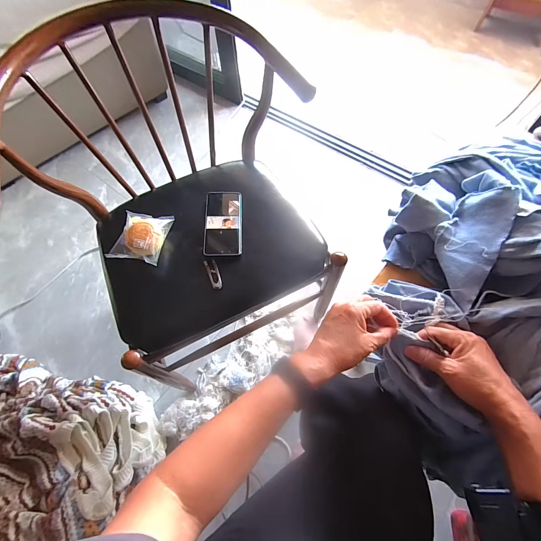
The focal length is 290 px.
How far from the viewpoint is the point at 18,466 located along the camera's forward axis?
2.116ft

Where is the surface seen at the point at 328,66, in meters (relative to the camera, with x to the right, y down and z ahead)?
(0.271, -0.946, 1.423)

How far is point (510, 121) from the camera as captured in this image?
1088mm

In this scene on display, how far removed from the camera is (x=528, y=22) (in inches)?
53.21

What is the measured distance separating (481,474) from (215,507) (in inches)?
12.39

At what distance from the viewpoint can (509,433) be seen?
11.16 inches

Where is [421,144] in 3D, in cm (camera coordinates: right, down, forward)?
(60.4, -49.8, 121.2)

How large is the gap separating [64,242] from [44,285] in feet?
0.59

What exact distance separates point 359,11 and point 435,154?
40.20 inches

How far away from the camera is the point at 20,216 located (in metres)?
1.17

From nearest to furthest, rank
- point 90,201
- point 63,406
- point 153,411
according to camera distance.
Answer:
point 90,201 → point 63,406 → point 153,411

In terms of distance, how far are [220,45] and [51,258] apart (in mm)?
1113

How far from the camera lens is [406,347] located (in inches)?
14.76

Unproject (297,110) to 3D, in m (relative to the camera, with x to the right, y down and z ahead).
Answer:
(0.121, -0.720, 1.372)

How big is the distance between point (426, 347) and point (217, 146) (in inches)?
53.15

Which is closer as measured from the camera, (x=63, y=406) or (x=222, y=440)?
(x=222, y=440)

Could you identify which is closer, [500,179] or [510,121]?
[500,179]

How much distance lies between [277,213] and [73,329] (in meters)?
0.82

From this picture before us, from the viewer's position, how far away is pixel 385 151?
119.6 centimetres

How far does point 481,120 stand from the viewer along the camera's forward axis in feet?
3.80

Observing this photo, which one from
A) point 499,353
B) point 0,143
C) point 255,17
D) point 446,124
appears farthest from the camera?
point 255,17

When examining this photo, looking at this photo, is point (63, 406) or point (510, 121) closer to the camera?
point (63, 406)

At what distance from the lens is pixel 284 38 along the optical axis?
1.47m
